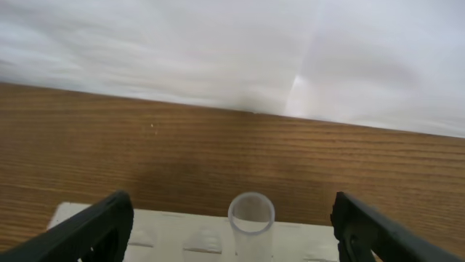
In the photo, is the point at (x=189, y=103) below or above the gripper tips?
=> above
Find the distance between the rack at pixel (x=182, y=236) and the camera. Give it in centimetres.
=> 20.0 cm
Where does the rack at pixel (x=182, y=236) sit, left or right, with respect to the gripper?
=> left
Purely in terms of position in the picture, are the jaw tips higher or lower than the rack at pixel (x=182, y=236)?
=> higher
